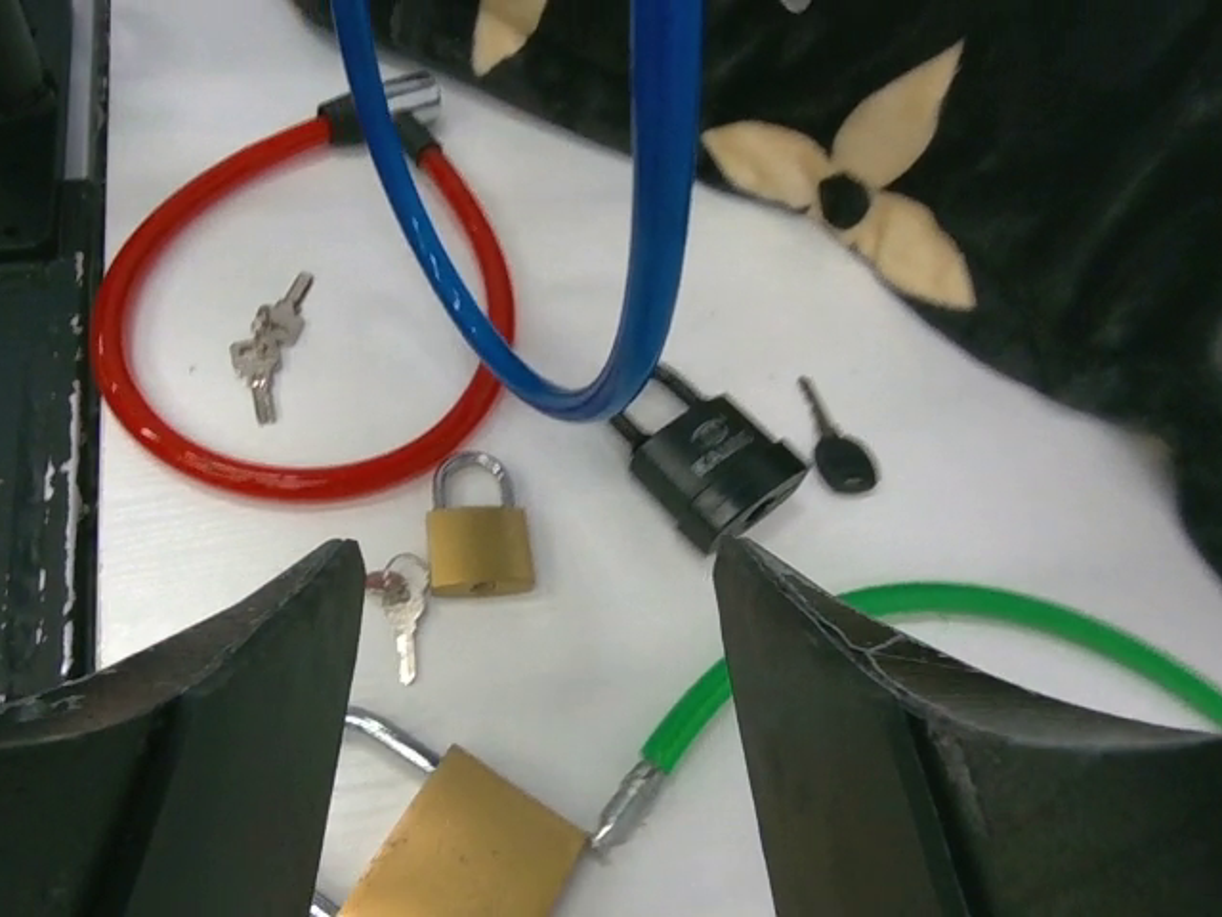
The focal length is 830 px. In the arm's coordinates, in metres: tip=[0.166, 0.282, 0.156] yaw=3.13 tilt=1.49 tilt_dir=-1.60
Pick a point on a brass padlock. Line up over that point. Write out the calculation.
Brass padlock: pixel (478, 858)
Spot straight below the gripper: (464, 749)
Offset right in the image ≈ 0.006 m
Offset up in the image ≈ -0.031 m
Image right, in the arm's axes = (cos(yaw), sin(yaw)) = (cos(3.13), sin(3.13)) = (-1.000, 0.012)
Image up, in the arm's axes = (-sin(yaw), cos(yaw)) = (-0.012, -1.000)
Move = offset right * image right + offset up * image up = 0.006 * (-1.000, 0.012) + (-0.031) * (-0.012, -1.000) = (-0.006, 0.031) m
New position = tip + move = (0.166, 0.282) + (-0.006, 0.031) = (0.160, 0.313) m
Length of the move = sqrt((-0.006)^2 + 0.031^2) = 0.032 m
Lined up before the move (within 0.02 m)? 0.032 >= 0.02, so no
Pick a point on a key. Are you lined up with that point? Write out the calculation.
Key: pixel (403, 597)
Spot straight below the gripper: (464, 749)
Offset right in the image ≈ -0.023 m
Offset up in the image ≈ 0.055 m
Image right, in the arm's axes = (cos(yaw), sin(yaw)) = (cos(3.13), sin(3.13)) = (-1.000, 0.012)
Image up, in the arm's axes = (-sin(yaw), cos(yaw)) = (-0.012, -1.000)
Move = offset right * image right + offset up * image up = -0.023 * (-1.000, 0.012) + 0.055 * (-0.012, -1.000) = (0.022, -0.055) m
New position = tip + move = (0.166, 0.282) + (0.022, -0.055) = (0.188, 0.227) m
Length of the move = sqrt(0.022^2 + (-0.055)^2) = 0.059 m
Lined up (within 0.02 m)? 0.059 >= 0.02, so no
